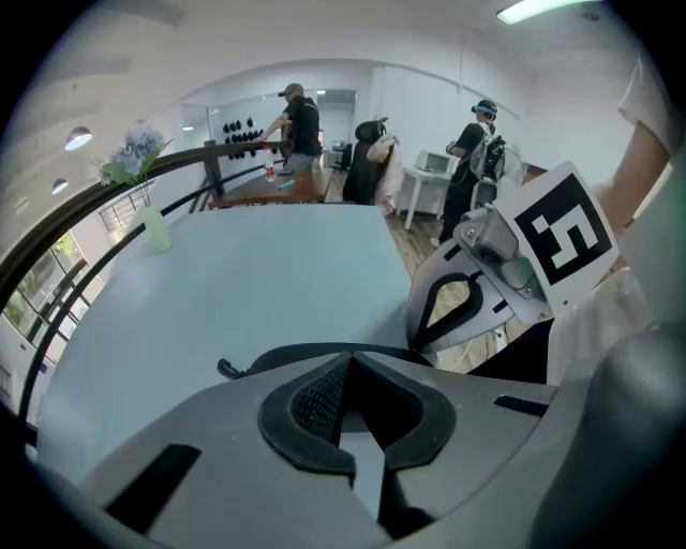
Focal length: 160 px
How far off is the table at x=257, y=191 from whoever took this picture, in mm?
726 millimetres

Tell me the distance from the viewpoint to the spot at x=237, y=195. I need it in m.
0.693 metres

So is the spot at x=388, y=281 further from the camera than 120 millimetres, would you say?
yep

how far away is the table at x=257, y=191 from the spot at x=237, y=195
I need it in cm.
10.9 centimetres

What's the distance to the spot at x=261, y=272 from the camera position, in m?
0.250 metres

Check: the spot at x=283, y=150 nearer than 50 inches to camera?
nope

